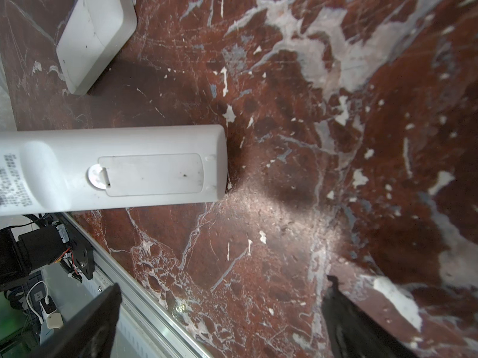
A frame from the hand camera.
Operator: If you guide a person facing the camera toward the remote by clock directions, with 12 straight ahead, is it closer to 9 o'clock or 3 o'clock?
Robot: 3 o'clock.
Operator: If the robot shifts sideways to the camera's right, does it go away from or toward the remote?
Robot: Away from.
